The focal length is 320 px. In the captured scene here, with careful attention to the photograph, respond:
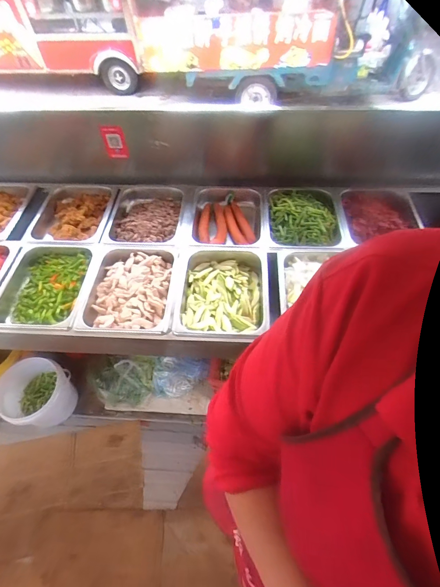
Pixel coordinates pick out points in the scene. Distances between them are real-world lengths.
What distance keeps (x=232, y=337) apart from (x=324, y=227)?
523 mm

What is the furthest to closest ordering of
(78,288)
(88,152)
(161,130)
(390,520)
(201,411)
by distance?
1. (201,411)
2. (88,152)
3. (161,130)
4. (78,288)
5. (390,520)

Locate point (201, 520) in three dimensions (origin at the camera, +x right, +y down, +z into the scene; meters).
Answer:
(-0.067, 0.830, 1.179)

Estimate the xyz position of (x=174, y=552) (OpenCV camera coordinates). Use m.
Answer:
(-0.162, 0.916, 1.140)

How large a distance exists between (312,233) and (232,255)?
0.899ft

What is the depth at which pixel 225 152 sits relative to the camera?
1.24m

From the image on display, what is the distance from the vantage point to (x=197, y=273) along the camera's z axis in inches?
41.74

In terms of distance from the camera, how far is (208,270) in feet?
3.51

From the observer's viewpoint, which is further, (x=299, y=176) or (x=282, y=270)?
(x=299, y=176)

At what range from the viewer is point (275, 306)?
957mm

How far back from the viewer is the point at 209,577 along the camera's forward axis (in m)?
1.09

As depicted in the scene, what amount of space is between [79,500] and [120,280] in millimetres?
908

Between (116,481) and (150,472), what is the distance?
0.445ft

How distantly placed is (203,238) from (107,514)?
110.0 centimetres

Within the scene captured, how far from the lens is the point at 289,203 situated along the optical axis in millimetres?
1157

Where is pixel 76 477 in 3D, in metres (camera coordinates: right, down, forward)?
(-0.583, 0.746, 1.301)

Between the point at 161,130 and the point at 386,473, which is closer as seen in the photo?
the point at 386,473

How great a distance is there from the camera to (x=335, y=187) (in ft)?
4.05

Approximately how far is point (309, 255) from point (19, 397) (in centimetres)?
134.0

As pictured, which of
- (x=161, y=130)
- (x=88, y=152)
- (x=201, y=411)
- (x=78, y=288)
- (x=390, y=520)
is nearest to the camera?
(x=390, y=520)

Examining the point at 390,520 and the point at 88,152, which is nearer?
the point at 390,520

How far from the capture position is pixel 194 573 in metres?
1.10

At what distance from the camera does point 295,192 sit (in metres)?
1.21
